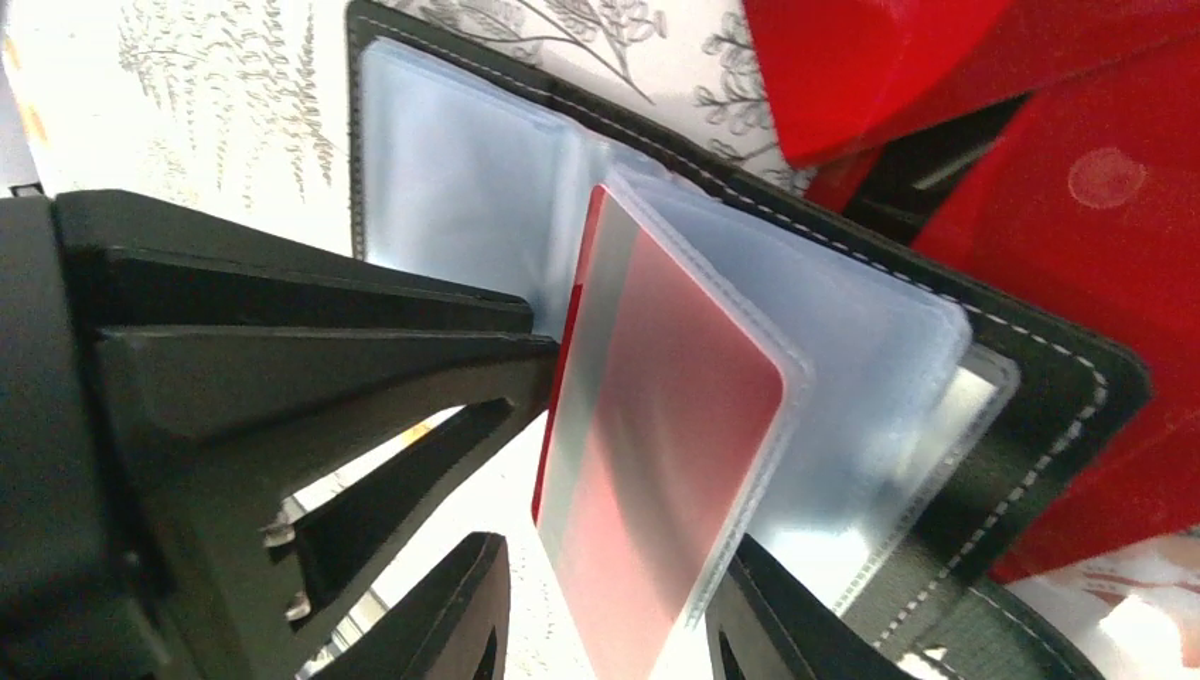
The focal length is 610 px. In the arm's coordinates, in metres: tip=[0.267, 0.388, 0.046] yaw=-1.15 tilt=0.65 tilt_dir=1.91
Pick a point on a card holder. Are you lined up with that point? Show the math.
Card holder: at (1069, 381)
Spot straight below the gripper: (640, 538)
Gap right in the image: about 0.049 m
Gap up in the image: about 0.035 m
Image right, in the arm's axes = (cos(yaw), sin(yaw)) = (cos(-1.15), sin(-1.15)) = (0.408, -0.913)
Image up, in the arm's axes = (-sin(yaw), cos(yaw)) = (0.913, 0.408)
Move = gap right * image right + gap up * image up = 0.049 * (0.408, -0.913) + 0.035 * (0.913, 0.408) = (0.052, -0.030) m
Goal = tip + move = (0.267, 0.388) + (0.052, -0.030) = (0.319, 0.358) m
Distance to move = sqrt(0.052^2 + (-0.030)^2) = 0.060 m
Lined up (within 0.02 m)? 0.060 >= 0.02, so no
